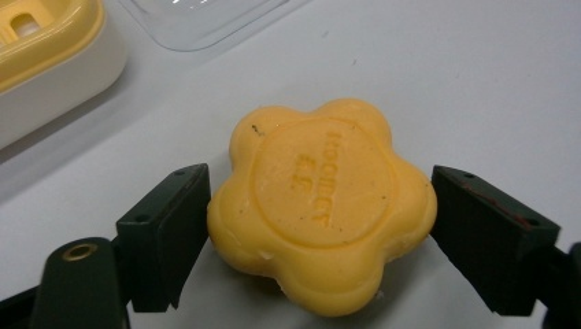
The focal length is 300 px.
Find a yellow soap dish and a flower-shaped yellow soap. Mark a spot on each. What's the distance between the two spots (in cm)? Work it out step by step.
Yellow soap dish: pixel (63, 52), depth ≈ 10.4 cm
Flower-shaped yellow soap: pixel (321, 210), depth ≈ 7.7 cm
Difference across the image ≈ 10.2 cm
Depth difference = 10.4 − 7.7 = 2.7 cm
Distance = √(difference across the image² + depth difference²) = √(10.2² + 2.7²) = 10.6 cm
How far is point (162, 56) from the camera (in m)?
0.144
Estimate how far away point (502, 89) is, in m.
0.135
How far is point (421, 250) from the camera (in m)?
0.106
